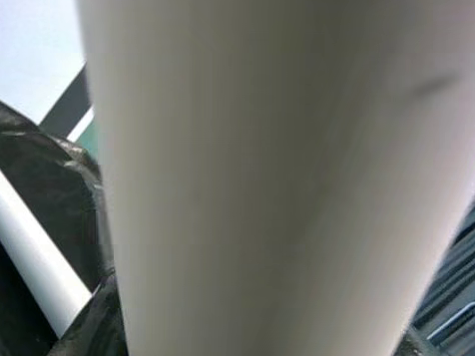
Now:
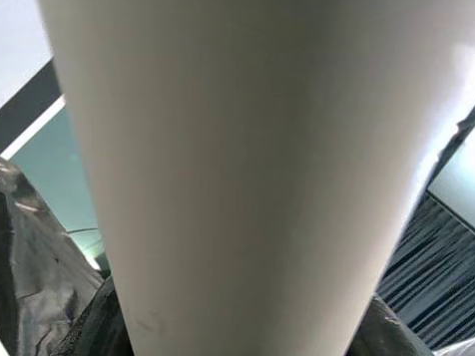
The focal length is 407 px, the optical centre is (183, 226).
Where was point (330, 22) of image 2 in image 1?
out of view
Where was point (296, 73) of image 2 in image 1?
out of view
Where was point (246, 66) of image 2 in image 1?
out of view
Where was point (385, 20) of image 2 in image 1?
out of view
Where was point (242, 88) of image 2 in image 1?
out of view
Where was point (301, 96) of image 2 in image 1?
out of view
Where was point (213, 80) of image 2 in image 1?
out of view
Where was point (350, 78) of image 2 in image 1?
out of view
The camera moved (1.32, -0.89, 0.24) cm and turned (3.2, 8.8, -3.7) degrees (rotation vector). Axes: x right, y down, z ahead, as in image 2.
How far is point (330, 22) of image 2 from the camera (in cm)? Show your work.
Match in image 1: out of view, so can't triangulate
Depth ≈ 3.3 cm
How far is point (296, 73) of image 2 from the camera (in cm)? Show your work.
Match in image 1: out of view, so can't triangulate
Depth ≈ 3.6 cm
